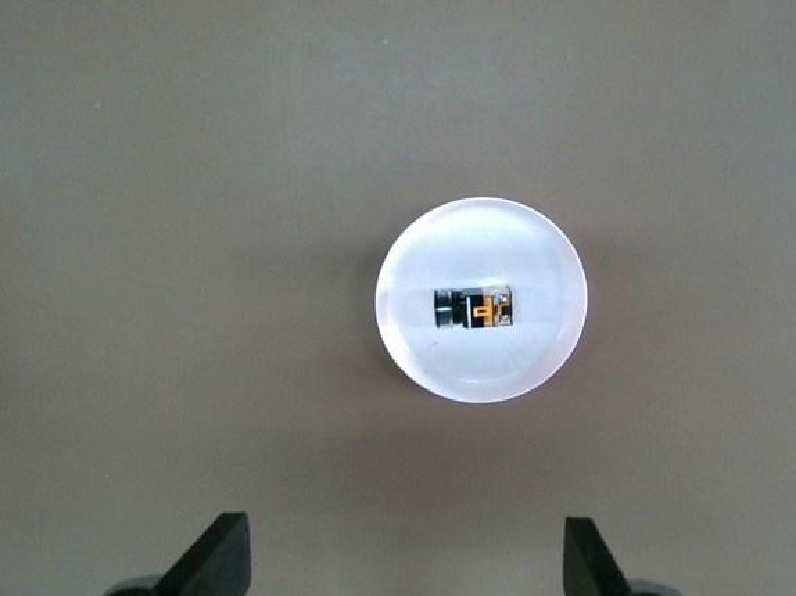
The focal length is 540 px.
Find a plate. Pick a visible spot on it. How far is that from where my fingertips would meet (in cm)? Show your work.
Where the fingertips would meet: at (411, 530), depth ≈ 16.4 cm
Plate: at (481, 241), depth ≈ 46.9 cm
Ahead = object depth - fingertip depth = 46.9 - 16.4 = 30.5 cm
Right of the fingertips ≈ 4.1 cm
Down from the fingertips ≈ -14.1 cm
Total distance = sqrt(ahead^2 + right^2 + down^2) = sqrt(30.5^2 + 4.1^2 + (-14.1)^2) = 33.9 cm
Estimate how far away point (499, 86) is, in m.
0.434
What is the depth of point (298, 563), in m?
0.571
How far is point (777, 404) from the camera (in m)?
0.521
